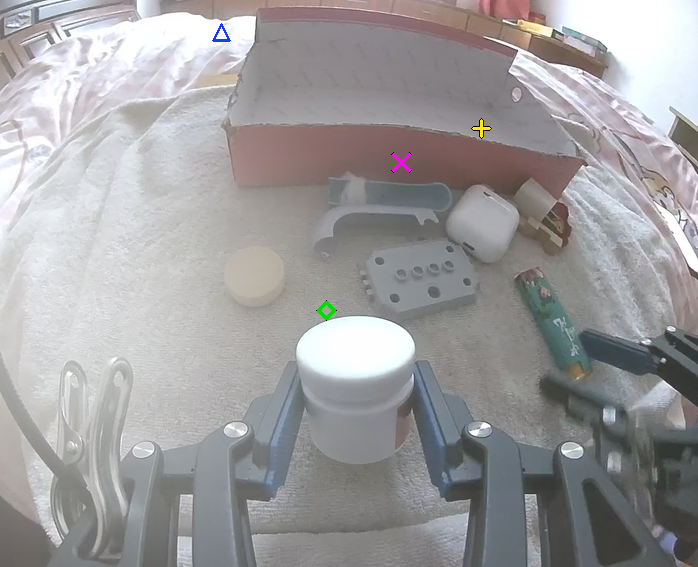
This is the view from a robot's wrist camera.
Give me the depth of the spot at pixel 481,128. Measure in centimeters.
27.9
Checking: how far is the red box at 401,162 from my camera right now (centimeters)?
19.1
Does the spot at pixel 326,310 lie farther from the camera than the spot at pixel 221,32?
No.
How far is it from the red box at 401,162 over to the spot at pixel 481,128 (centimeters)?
15.9
